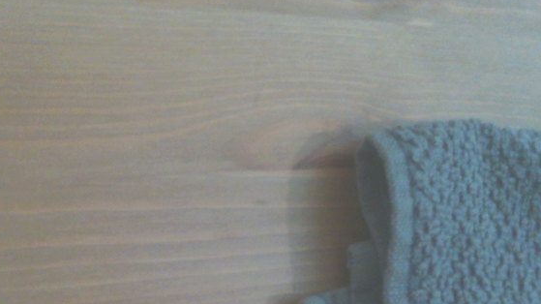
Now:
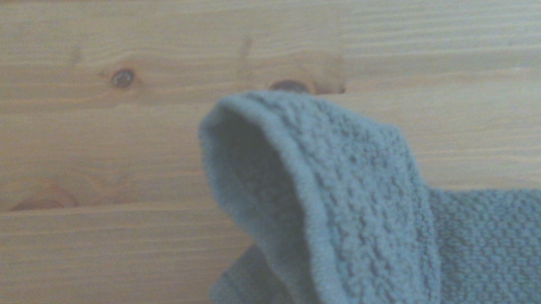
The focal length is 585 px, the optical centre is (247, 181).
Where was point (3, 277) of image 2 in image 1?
[301, 270]
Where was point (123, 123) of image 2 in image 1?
[420, 48]
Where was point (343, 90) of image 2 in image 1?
out of view
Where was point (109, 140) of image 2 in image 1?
[406, 72]
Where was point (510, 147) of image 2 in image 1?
out of view
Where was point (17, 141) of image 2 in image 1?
[291, 59]
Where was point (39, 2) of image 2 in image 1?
out of view
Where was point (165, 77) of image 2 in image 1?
out of view
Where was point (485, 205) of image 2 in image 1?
out of view
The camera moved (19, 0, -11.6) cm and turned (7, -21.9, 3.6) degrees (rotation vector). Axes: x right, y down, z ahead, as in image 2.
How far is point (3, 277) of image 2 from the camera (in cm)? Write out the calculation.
In image 1: (301, 270)
Lens distortion: small
With the camera's turn undone = (301, 270) rotated by (-7, 21.9, -3.6) degrees = (562, 350)
Disparity in x = 562 - 3 = 559 px
Pixels from centre = 562 - 247 = 315 px
Depth = (focal length * move right - pixels from centre * move ahead) / disparity = (585 * 19 - 315 * (-11.6)) / 559 = (11115 - (-3654)) / 559 = 14769 / 559 = 26.4 cm
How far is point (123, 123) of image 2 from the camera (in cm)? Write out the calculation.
In image 1: (420, 48)
Lens distortion: small
With the camera's turn undone = (420, 48) rotated by (-7, 21.9, -3.6) degrees = (692, 81)
Disparity in x = 692 - 123 = 569 px
Pixels from centre = 692 - 247 = 445 px
Depth = (focal length * move right - pixels from centre * move ahead) / disparity = (585 * 19 - 445 * (-11.6)) / 569 = (11115 - (-5162)) / 569 = 16277 / 569 = 28.6 cm
